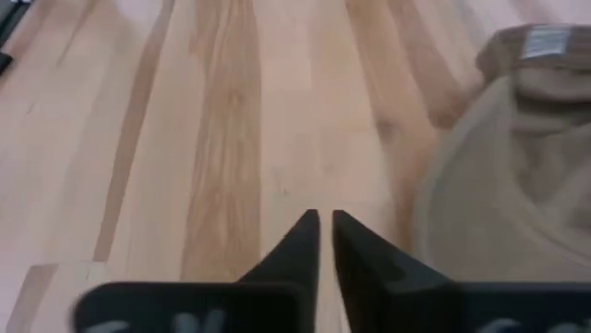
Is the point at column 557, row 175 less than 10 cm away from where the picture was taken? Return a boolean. false
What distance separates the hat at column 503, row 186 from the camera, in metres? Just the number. 0.20
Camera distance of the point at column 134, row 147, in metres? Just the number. 0.22
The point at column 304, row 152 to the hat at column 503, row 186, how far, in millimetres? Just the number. 139
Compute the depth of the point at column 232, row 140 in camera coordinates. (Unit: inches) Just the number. 9
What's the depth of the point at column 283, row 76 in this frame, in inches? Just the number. 10
